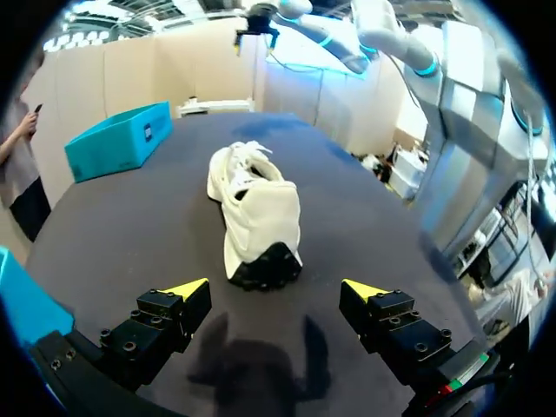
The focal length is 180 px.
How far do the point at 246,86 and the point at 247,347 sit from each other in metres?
2.426

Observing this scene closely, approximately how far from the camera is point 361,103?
6.395ft

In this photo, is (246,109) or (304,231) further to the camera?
(246,109)

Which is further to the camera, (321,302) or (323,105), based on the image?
(323,105)

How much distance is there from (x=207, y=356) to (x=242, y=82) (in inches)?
96.15

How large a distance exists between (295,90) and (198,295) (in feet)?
7.650

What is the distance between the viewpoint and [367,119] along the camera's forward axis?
83.92 inches

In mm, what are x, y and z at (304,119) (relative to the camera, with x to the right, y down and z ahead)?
(356, -1187, 2111)

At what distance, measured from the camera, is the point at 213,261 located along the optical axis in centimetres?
21.8

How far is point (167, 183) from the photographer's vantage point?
0.339 m

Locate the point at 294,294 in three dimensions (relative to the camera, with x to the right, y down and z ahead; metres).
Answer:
(0.020, 0.095, 0.196)

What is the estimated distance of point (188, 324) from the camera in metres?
0.070

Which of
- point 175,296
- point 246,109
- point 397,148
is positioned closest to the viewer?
point 175,296

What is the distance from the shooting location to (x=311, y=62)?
138.8 cm

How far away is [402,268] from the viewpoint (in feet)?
0.754

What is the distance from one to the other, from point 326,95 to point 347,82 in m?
0.343

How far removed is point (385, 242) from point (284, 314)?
20.8 centimetres

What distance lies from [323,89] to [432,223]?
203.3 cm

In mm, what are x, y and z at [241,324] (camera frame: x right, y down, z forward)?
(-37, 116, 163)

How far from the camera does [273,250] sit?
15.1 centimetres

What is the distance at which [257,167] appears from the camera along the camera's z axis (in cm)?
24.0

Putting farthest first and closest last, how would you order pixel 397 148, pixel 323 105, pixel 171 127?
pixel 397 148
pixel 323 105
pixel 171 127

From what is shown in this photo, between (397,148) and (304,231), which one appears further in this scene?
(397,148)
